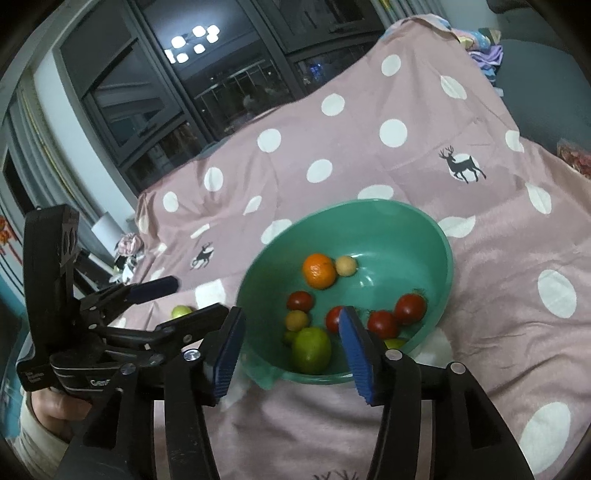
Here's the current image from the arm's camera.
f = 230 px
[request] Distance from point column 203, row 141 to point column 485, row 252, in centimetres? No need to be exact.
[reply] About 132 centimetres apart.
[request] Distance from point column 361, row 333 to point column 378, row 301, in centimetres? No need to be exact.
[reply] About 16 centimetres apart.
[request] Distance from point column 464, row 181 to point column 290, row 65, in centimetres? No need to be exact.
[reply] About 106 centimetres apart.
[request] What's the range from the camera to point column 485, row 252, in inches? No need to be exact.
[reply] 8 inches from the camera.
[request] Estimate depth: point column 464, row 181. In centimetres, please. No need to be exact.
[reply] Close to 32 centimetres.
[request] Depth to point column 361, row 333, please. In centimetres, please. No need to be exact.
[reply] 9 centimetres.
